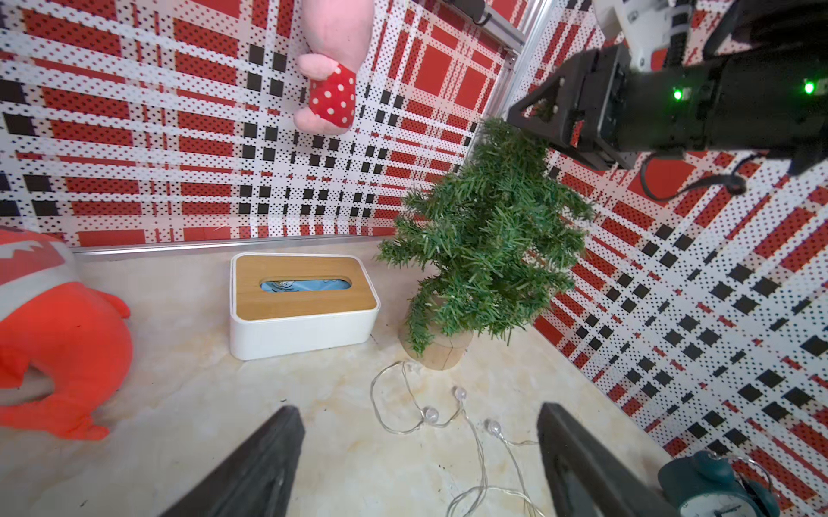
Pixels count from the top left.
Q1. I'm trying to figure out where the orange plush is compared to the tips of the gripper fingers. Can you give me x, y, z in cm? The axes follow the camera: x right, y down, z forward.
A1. (-28.6, 3.3, 15.4)

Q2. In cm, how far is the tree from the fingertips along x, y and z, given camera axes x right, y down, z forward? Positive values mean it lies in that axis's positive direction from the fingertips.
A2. (7.8, -6.8, 18.7)

